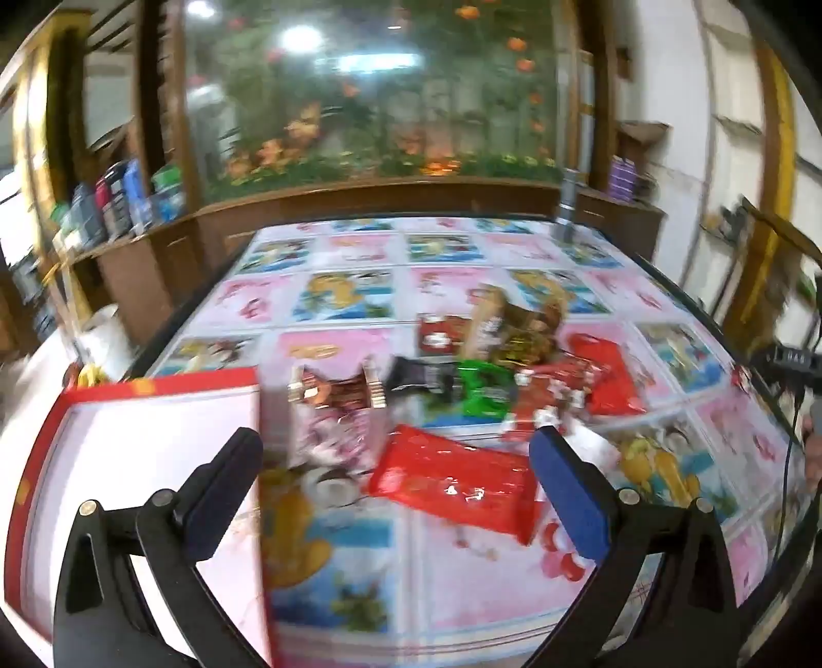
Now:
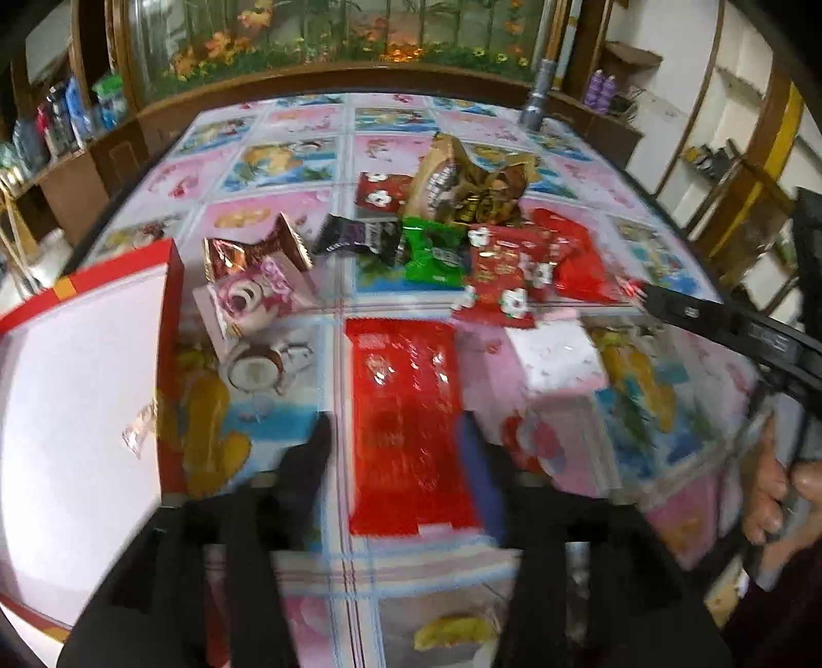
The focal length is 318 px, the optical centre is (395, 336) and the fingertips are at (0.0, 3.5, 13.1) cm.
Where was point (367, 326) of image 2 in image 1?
[432, 458]
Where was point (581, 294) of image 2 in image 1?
[612, 410]
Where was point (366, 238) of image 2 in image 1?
[430, 380]
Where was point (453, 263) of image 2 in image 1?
[502, 399]
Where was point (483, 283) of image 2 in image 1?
[524, 408]
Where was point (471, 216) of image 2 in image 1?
[516, 354]
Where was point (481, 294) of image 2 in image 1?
[521, 417]
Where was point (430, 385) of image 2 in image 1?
[482, 504]
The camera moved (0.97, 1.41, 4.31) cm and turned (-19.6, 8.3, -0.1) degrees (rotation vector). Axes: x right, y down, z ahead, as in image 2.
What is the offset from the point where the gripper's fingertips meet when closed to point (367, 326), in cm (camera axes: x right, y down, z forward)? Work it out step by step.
Same point in image 1: (432, 458)
Lens distortion: too large to triangulate
Estimated depth ≈ 16.9 cm
Right of the camera = (x - centre x) · depth / focal length = (367 - 395) · 16.9 / 318 = -1.5 cm
Down from the camera = (y - centre y) · depth / focal length = (326 - 336) · 16.9 / 318 = -0.5 cm
From the fingertips = (right, down, depth) - fingertips = (-1.5, -0.5, 16.9) - (0.0, 3.5, 13.1) = (-1.5, -4.0, 3.8) cm
Between the fingers? no
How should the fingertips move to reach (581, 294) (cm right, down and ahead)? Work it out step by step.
Same point in image 1: (612, 410)
Lens distortion: too large to triangulate
Estimated depth ≈ 20.8 cm
Right of the camera ≈ 14.1 cm
Down from the camera ≈ -3.2 cm
From the fingertips = (right, down, depth) - fingertips = (14.1, -3.2, 20.8) - (0.0, 3.5, 13.1) = (14.1, -6.7, 7.7) cm
Between the fingers? no
